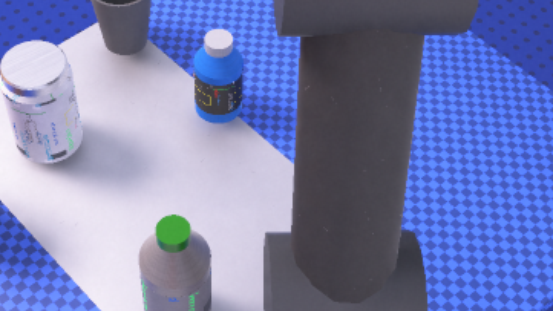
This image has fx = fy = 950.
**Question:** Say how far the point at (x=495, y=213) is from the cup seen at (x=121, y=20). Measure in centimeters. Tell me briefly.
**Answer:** About 46.4 cm apart.

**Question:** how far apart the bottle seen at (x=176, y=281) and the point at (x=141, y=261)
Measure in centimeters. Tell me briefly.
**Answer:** About 3.8 cm apart.

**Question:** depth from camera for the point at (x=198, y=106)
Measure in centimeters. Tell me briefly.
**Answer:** The point at (x=198, y=106) sits about 106.4 cm away.

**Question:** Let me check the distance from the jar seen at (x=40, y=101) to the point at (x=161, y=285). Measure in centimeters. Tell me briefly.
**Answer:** Best guess: 24.3 cm.

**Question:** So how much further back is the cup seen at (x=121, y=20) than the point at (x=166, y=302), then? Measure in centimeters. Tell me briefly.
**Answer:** Roughly 22.3 cm farther from the camera.

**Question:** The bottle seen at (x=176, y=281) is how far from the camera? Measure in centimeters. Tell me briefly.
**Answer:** 82.4 cm or so.

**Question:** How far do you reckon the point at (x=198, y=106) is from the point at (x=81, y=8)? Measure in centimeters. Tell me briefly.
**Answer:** I get 108.9 cm.

